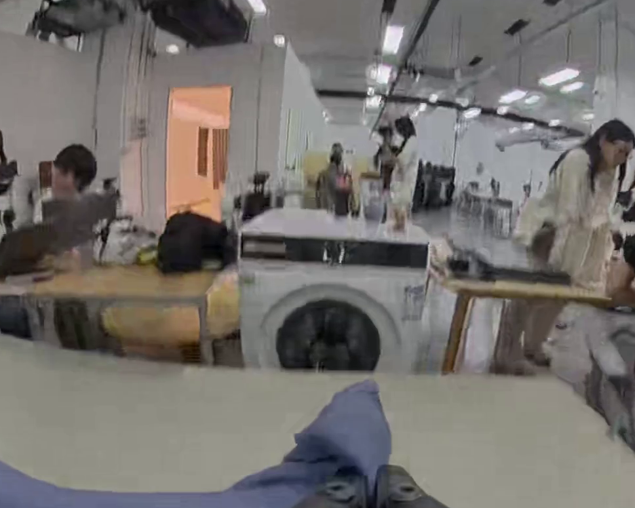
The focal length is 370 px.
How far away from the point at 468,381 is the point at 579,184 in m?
1.247

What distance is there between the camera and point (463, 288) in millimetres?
1043

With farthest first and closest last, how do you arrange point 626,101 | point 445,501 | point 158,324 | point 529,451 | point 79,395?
point 626,101 → point 158,324 → point 79,395 → point 529,451 → point 445,501

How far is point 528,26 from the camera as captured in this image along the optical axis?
6034 mm

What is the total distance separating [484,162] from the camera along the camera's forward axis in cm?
691.1

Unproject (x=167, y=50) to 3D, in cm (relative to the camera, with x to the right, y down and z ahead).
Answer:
(-254.3, -340.0, 540.8)

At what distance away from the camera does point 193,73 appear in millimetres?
5513

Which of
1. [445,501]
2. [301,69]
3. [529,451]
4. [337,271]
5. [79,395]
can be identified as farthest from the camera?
[301,69]

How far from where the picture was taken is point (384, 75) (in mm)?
7017

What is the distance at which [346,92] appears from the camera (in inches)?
282.36

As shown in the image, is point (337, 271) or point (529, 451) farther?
point (337, 271)

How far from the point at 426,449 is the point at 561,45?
7.645 m

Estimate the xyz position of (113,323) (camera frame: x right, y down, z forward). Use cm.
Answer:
(-86.4, 26.1, 141.6)

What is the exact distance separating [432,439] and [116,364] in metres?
0.783

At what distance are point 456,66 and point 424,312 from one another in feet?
24.884

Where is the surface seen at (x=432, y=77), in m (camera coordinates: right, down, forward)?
(2.240, -3.733, 7.021)

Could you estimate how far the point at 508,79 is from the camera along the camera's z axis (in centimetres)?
672.4

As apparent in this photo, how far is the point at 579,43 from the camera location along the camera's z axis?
4864mm

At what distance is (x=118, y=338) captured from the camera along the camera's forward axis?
1299 millimetres

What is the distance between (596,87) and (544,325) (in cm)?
537.2

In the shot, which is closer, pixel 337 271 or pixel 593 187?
pixel 337 271

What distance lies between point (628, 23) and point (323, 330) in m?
6.828

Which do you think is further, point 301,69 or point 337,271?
point 301,69
